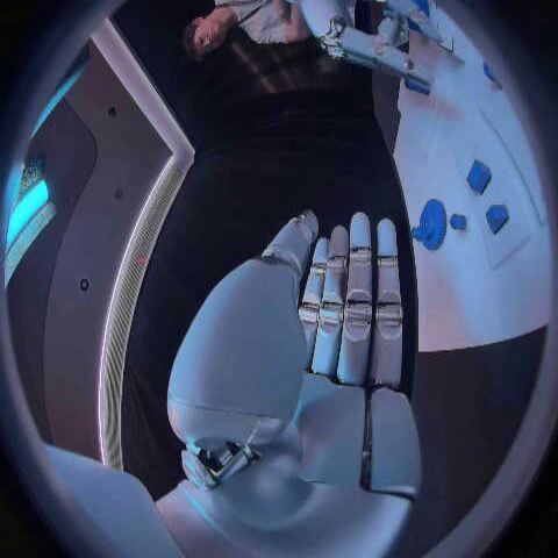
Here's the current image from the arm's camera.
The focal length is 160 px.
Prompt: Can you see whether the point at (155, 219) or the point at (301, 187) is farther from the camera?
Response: the point at (155, 219)

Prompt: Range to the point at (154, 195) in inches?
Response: 40.0 inches

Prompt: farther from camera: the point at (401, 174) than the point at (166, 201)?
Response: no

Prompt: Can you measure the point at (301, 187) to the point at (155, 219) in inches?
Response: 47.6 inches

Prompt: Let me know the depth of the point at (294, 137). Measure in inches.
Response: 33.3 inches

